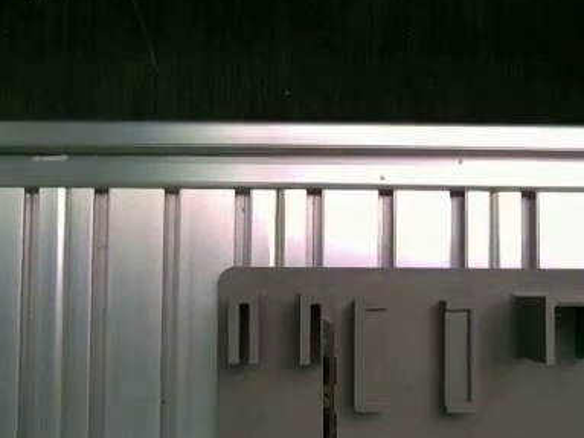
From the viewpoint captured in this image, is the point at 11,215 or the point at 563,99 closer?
the point at 11,215

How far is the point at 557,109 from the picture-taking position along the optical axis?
1187 mm

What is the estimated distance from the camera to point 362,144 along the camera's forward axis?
34.1cm

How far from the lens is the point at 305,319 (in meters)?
0.314

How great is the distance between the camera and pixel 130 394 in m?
0.321

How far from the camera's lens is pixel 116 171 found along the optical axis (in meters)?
0.341

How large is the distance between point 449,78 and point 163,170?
3.187ft

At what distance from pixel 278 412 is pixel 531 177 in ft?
0.625

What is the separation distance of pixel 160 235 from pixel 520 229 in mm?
199

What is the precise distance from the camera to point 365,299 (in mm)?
322

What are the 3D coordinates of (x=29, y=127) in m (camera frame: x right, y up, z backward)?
(-0.152, 0.053, -0.352)

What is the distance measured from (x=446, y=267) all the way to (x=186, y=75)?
3.200 ft

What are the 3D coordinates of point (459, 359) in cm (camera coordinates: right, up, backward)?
(8.8, -7.4, -31.2)

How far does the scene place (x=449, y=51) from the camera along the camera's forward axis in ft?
3.974

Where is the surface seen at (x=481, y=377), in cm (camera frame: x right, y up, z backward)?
(10.0, -8.4, -31.4)

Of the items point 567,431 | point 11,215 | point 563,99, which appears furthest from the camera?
point 563,99

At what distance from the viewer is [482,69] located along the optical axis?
120.4 centimetres

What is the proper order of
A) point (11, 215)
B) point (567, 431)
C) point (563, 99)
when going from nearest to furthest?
point (567, 431) → point (11, 215) → point (563, 99)

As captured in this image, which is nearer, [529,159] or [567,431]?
[567,431]

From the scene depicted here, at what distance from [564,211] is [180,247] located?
214 mm

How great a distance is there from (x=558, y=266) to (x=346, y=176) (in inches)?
4.99

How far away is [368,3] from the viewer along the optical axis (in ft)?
4.041
